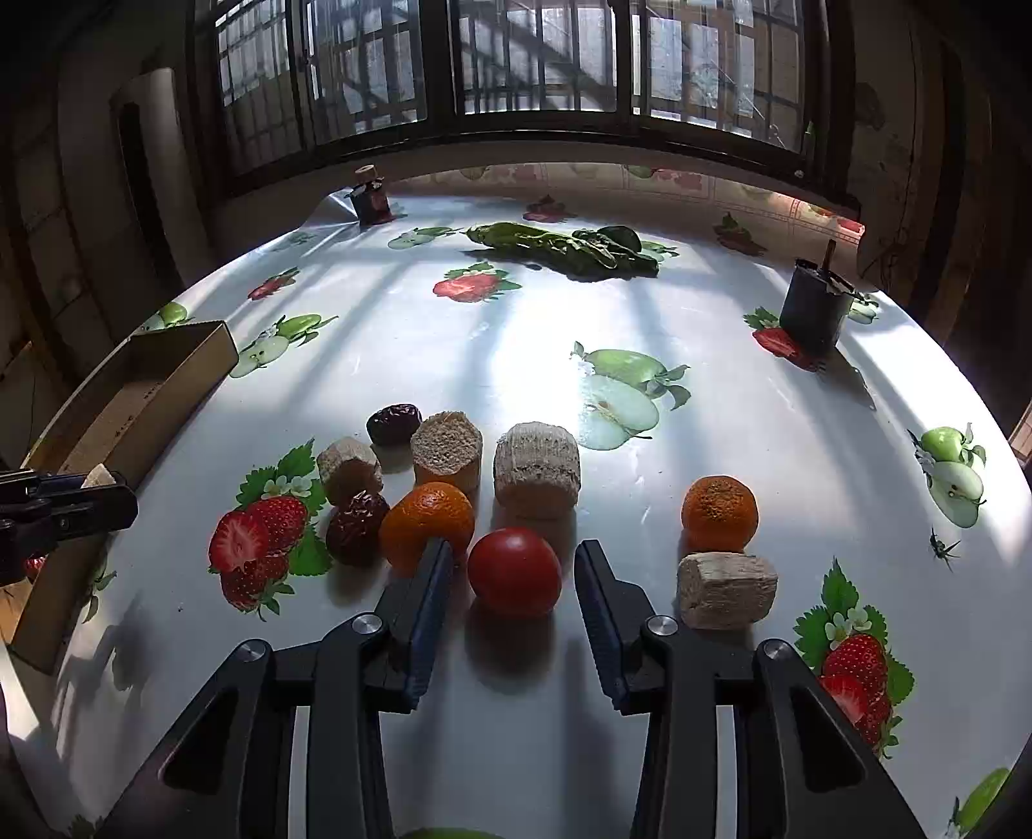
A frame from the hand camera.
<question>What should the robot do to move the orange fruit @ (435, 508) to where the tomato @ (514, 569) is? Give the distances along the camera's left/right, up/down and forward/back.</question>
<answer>0.026 meters right; 0.017 meters down; 0.014 meters back</answer>
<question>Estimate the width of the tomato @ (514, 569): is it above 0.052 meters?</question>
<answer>no</answer>
